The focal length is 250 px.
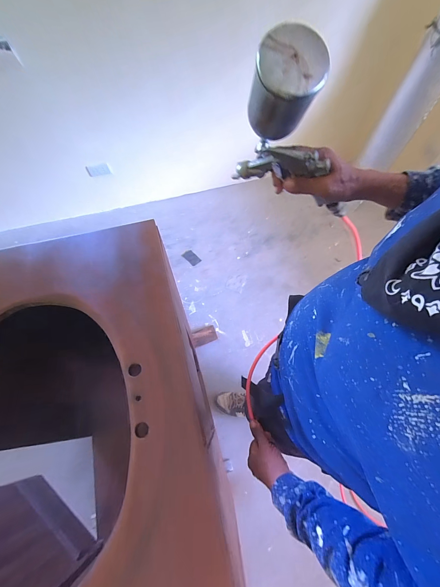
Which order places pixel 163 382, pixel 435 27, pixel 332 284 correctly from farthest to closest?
1. pixel 435 27
2. pixel 163 382
3. pixel 332 284

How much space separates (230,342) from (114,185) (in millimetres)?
1401

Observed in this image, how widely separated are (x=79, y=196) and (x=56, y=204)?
180 mm

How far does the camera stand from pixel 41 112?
1.290 meters

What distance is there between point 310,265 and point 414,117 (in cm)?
102.5

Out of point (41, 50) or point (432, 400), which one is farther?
point (41, 50)

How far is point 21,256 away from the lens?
59.1 centimetres

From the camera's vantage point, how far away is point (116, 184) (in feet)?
5.985

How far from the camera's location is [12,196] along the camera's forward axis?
1.668 meters

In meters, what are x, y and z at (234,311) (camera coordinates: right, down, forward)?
(0.095, 0.117, 1.584)

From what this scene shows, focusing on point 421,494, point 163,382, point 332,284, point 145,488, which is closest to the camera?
point 421,494

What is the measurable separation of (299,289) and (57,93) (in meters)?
1.688

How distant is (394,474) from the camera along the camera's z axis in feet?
0.471

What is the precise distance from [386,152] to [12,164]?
237.3 centimetres

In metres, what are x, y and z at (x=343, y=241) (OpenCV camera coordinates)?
(0.917, -0.384, 1.847)

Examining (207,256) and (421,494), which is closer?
(421,494)

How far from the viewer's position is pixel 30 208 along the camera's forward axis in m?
1.768

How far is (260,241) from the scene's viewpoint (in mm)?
1805

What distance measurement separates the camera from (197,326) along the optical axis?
4.969ft

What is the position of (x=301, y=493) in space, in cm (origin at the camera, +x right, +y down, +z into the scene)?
(12.5, 30.8, 38.4)

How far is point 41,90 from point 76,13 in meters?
0.544

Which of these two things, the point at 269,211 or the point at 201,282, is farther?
the point at 269,211

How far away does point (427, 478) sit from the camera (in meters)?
0.127
